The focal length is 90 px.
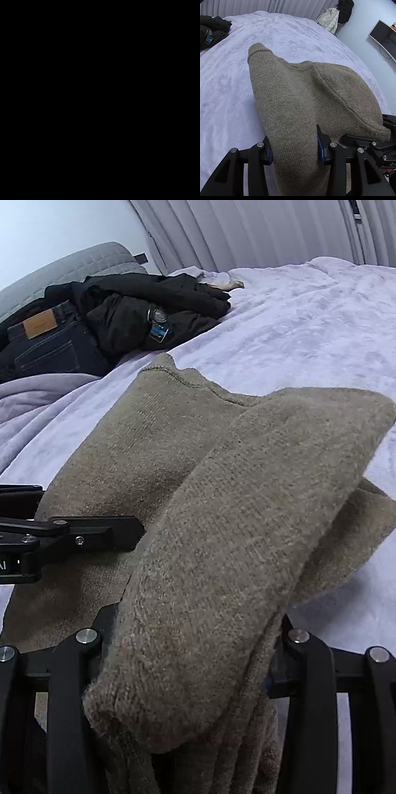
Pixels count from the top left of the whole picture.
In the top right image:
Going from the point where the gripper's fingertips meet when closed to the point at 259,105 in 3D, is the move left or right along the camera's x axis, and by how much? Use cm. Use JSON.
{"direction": "left", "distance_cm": 4.0}

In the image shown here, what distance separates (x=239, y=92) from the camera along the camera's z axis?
0.717 ft

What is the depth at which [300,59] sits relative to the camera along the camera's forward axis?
376 millimetres

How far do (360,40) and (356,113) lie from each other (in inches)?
69.99

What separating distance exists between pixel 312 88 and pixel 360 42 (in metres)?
1.758

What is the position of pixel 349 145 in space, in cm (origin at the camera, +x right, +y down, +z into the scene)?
(7.8, 7.0, 11.0)

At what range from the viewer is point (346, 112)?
0.453ft

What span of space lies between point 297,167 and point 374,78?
80.9 cm

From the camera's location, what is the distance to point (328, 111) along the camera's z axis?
0.141 m

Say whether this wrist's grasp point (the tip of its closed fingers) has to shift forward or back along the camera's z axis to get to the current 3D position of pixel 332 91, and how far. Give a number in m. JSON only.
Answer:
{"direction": "forward", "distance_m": 0.028}

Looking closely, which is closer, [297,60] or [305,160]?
[305,160]

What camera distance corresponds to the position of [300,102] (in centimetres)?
10.7

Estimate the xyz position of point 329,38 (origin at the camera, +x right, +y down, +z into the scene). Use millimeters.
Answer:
(291, -547, 694)

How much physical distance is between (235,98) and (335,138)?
0.246 metres

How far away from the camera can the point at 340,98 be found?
147 millimetres

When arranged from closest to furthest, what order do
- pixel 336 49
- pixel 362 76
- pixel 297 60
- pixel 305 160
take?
pixel 305 160, pixel 297 60, pixel 362 76, pixel 336 49

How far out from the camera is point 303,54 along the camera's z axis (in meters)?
0.403

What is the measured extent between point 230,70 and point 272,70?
0.243 meters

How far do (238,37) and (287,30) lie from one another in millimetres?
353

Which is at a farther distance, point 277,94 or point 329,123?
point 329,123

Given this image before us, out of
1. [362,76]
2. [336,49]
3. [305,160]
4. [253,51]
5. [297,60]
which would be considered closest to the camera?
[305,160]

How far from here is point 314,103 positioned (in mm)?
147

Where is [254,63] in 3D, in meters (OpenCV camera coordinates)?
(-0.060, -0.050, 0.114)

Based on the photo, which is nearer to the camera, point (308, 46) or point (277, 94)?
point (277, 94)

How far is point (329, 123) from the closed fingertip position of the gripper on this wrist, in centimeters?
4.9

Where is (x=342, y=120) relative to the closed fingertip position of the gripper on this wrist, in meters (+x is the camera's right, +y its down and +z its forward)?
(0.073, -0.006, 0.004)

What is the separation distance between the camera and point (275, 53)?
1.133ft
